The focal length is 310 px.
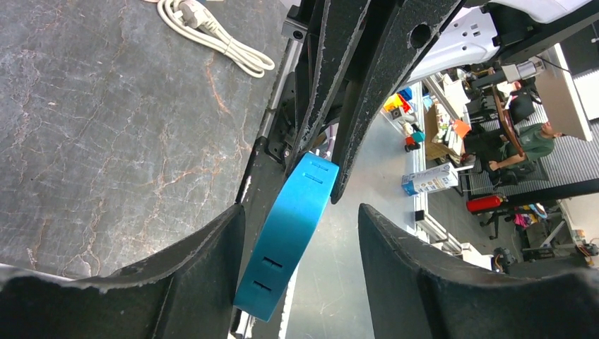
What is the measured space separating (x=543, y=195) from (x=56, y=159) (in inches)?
178.55

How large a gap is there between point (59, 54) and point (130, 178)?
147 mm

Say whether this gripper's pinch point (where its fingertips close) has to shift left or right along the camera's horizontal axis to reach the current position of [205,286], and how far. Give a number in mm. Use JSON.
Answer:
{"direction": "left", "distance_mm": 27}

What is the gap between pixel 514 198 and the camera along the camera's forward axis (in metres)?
3.837

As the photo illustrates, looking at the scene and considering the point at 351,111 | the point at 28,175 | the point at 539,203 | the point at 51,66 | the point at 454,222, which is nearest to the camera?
the point at 351,111

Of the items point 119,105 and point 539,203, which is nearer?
point 119,105

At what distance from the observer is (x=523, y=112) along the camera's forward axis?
3.039 metres

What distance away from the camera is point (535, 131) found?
10.053 feet

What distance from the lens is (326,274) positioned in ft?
1.664

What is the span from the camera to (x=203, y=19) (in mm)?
431

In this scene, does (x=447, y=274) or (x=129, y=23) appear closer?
(x=447, y=274)

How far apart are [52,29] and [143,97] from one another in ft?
0.343

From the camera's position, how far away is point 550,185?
353.2 cm

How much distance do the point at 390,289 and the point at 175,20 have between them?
1.496 ft

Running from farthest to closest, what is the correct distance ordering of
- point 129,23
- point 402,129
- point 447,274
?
point 402,129 → point 129,23 → point 447,274

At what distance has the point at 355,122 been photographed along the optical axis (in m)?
0.133

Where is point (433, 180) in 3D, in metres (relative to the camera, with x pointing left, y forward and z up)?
(-0.320, 0.756, -0.025)

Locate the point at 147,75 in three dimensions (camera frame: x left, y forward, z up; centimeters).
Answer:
(19.7, 37.9, 11.8)

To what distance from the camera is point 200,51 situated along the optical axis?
0.452 meters

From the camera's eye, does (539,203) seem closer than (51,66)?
No

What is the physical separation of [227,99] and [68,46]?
19.7 cm

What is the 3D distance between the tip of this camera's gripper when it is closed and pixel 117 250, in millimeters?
248

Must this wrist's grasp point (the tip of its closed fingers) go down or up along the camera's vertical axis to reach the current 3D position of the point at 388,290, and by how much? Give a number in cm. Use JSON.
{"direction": "down", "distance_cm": 1.8}

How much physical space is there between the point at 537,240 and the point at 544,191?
1.023m

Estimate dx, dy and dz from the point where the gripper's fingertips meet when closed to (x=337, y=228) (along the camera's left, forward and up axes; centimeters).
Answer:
(-6.2, 41.2, -8.8)

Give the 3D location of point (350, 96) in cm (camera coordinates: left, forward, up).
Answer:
(-2.0, 13.5, 3.3)

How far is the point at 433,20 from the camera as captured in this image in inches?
4.58
